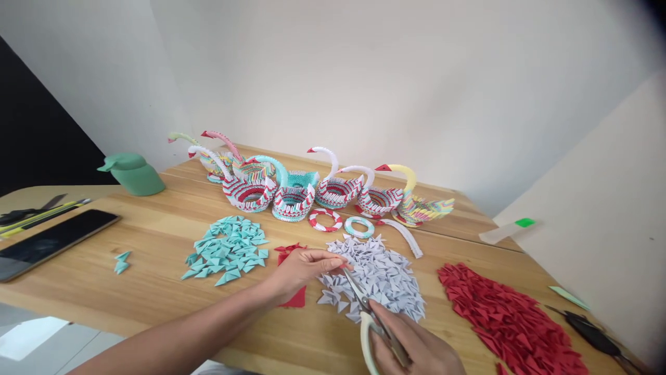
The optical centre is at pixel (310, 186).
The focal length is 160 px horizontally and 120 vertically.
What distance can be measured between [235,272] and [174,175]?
0.472 meters

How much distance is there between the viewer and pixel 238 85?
562 mm

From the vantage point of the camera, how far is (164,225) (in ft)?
1.248

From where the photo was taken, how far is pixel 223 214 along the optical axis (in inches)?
17.02

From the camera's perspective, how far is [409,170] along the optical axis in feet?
1.467

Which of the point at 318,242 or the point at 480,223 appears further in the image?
the point at 480,223

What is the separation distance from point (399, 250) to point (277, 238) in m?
0.319

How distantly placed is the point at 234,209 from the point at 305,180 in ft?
0.811

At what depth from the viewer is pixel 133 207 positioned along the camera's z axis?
1.384 ft

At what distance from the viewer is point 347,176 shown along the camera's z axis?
0.723m

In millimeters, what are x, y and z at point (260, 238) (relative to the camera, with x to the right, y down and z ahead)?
(-116, 159, 379)

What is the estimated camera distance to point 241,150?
0.678 m

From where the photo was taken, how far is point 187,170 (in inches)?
22.43

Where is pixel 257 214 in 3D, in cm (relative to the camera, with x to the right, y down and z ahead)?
(-14.7, 10.2, 45.2)

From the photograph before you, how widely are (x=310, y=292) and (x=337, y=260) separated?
0.420ft

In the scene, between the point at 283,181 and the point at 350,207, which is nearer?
the point at 283,181

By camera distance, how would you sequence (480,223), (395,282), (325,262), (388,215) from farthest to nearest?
(480,223) → (388,215) → (395,282) → (325,262)

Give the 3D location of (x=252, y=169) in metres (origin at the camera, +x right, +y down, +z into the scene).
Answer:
(-0.199, -0.077, 0.551)

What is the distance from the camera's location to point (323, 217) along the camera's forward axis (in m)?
0.483

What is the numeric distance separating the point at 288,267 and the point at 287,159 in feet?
1.877

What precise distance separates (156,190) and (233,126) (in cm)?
37.9

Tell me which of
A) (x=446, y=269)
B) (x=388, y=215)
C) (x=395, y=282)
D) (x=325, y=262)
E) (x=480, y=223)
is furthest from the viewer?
(x=480, y=223)

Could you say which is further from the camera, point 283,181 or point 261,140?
point 261,140
